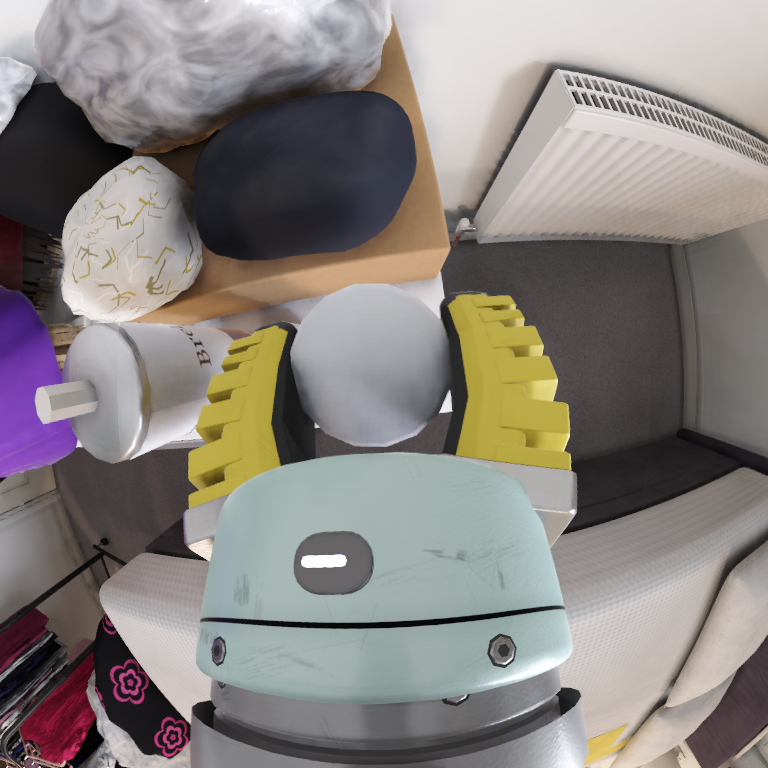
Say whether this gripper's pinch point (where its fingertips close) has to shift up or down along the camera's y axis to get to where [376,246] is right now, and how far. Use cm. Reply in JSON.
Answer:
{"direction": "up", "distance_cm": 8.2}

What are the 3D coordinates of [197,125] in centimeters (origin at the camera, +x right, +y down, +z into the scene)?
(-13.2, -18.2, 16.5)

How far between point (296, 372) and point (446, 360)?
1.83 inches

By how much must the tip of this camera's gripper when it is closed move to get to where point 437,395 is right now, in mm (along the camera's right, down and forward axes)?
(20, 12, -16)

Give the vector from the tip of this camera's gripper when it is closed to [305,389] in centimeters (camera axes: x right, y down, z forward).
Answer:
(-2.1, 1.0, -1.3)

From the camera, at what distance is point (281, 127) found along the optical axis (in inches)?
5.34

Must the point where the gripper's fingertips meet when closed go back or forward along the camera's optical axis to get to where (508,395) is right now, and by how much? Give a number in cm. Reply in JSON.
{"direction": "back", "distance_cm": 4.5}

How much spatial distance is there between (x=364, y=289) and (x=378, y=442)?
4.7 cm

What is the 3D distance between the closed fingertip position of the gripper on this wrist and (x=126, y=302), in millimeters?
181

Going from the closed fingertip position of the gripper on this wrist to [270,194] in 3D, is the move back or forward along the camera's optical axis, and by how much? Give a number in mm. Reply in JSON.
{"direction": "forward", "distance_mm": 23}

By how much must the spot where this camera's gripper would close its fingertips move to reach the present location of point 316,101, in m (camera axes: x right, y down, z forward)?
(-0.033, -0.143, 0.017)

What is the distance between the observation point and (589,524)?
0.725 meters

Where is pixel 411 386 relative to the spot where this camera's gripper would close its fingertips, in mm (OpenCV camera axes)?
(12, 9, -16)

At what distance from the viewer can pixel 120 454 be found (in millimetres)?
92

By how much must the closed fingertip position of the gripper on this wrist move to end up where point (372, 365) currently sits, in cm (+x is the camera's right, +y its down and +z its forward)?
(0.0, 0.3, -1.5)

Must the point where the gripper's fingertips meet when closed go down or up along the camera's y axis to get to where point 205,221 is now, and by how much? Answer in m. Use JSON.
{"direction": "up", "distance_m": 0.080}

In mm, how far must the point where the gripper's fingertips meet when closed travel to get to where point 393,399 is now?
21

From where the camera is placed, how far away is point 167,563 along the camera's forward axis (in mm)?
729

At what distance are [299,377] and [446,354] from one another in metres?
0.046

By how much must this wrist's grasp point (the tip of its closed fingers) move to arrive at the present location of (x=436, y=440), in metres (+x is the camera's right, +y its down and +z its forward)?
(0.188, 0.207, 1.052)
